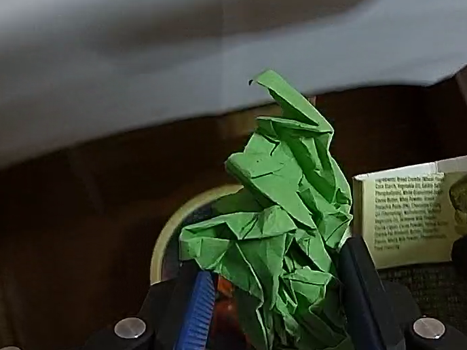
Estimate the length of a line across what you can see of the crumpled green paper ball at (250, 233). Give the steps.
Actual size ≈ 4.8 cm
Edges: (179, 237), (351, 228)
Apparent size = √((351 - 179)² + (237 - 228)²) = 172 px
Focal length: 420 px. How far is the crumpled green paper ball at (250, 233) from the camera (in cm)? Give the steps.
Distance = focal length · actual size / apparent size = 420 · 4.8 / 172 = 11.7 cm
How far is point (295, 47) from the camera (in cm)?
27.9
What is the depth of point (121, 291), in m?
0.714
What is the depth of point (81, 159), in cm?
77.9
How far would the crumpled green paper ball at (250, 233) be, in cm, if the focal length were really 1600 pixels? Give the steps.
Distance = focal length · actual size / apparent size = 1600 · 4.8 / 172 = 44.7 cm
